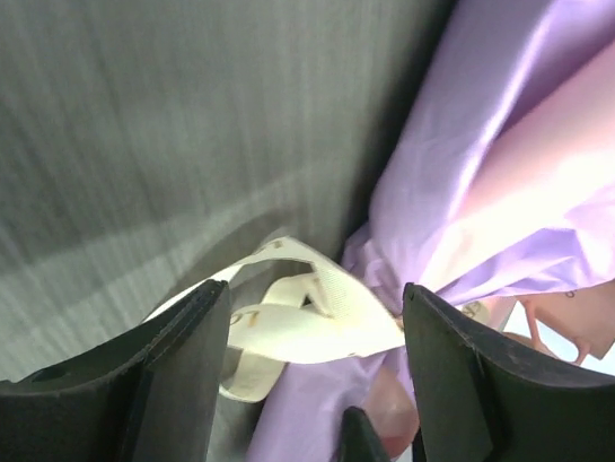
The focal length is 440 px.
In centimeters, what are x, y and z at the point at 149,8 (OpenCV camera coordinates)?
(-4.3, -6.0, 12.2)

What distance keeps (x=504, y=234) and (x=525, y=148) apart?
0.038 m

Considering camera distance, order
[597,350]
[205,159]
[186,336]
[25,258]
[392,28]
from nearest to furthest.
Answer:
[186,336] < [25,258] < [205,159] < [392,28] < [597,350]

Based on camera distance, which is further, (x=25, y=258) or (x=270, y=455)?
(x=270, y=455)

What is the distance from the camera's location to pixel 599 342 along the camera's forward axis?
0.402 meters

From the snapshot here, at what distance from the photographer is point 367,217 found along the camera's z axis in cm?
25.4

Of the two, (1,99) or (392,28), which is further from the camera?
(392,28)

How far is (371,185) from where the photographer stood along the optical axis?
0.788 feet

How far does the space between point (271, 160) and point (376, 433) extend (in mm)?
145

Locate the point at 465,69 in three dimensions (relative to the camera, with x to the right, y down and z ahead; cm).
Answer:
(6.3, -6.4, 17.5)

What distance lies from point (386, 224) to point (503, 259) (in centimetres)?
8.8

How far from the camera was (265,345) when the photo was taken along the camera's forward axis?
190 mm

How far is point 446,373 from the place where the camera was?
0.322 ft

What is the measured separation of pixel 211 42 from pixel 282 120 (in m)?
0.043

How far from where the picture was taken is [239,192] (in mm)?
177

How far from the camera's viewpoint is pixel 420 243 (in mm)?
201

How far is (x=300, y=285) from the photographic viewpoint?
0.694 ft

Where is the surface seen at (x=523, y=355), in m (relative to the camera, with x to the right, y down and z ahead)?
(0.042, 0.024, 0.085)

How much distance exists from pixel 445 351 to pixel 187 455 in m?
0.065

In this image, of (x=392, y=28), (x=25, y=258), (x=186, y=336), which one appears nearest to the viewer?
(x=186, y=336)

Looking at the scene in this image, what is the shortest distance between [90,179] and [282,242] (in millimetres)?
82

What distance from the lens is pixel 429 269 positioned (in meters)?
0.213
